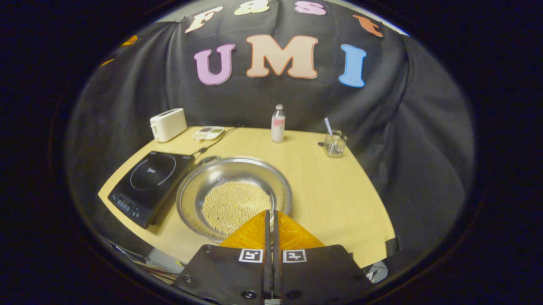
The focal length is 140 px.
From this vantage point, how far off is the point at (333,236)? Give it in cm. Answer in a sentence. The picture puts the point at (333,236) at a depth of 23.6cm.
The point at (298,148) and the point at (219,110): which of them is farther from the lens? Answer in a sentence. Comparing the point at (219,110) and the point at (298,148), the more distant object is the point at (219,110).
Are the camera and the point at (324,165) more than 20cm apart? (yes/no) yes
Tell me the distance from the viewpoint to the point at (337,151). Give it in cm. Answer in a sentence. The point at (337,151) has a depth from the camera of 54.0cm.
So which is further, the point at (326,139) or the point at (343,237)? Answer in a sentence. As for the point at (326,139) and the point at (343,237), the farther away is the point at (326,139).
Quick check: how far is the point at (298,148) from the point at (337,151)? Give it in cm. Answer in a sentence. The direct distance between the point at (298,148) and the point at (337,151) works out to 17.5cm.
